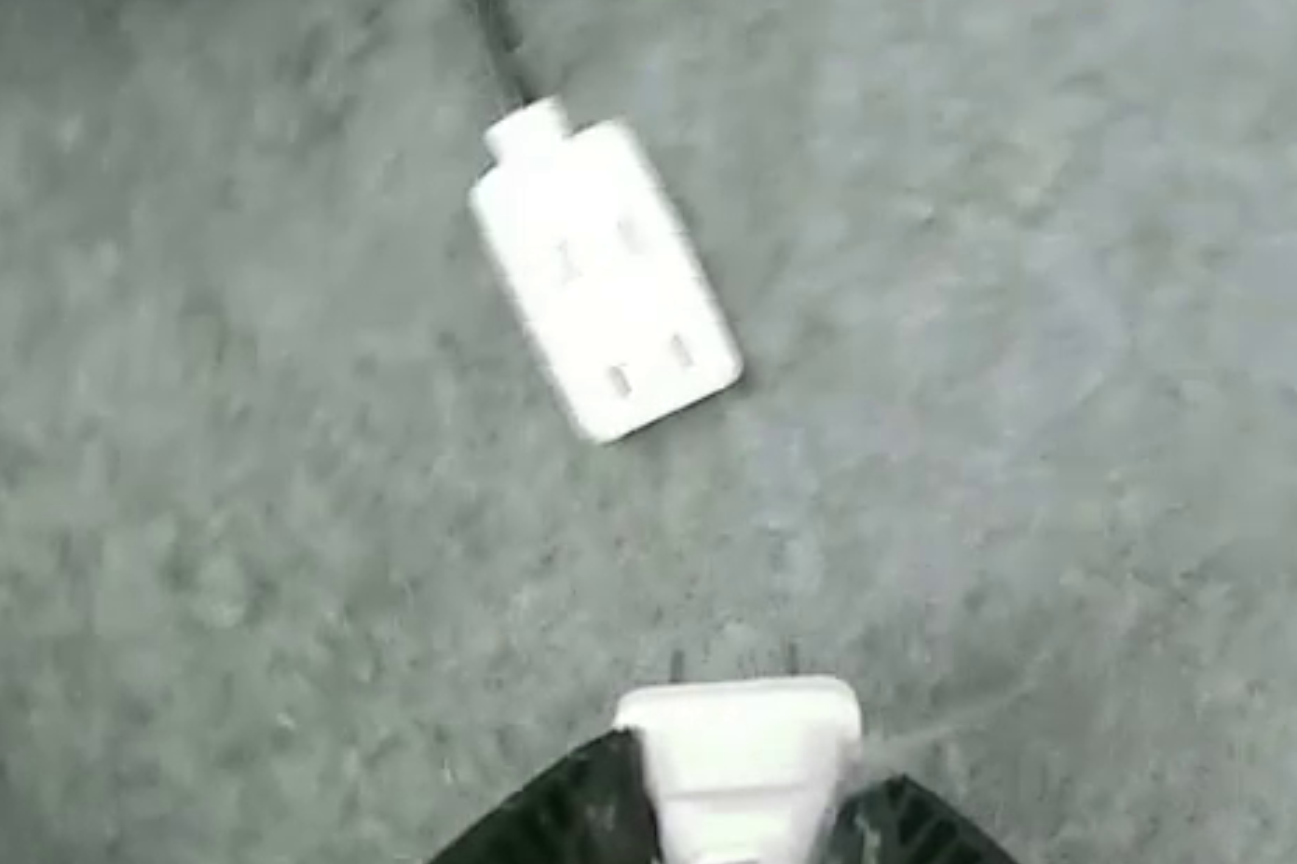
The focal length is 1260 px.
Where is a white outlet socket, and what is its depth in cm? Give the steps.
Position in the image: (602, 314)
Endpoints: (520, 109), (672, 411)
Size in pixels = √((672 − 520)² + (411 − 109)²) = 338 px
True size ≈ 5.7 cm
Distance = focal length × true size / size in pixels = 1260 × 5.7 / 338 = 21.2 cm
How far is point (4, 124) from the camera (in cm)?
20.5
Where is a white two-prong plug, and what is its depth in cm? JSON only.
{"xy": [739, 731], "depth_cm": 12.9}
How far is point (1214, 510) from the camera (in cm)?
28.6
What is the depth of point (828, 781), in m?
0.127
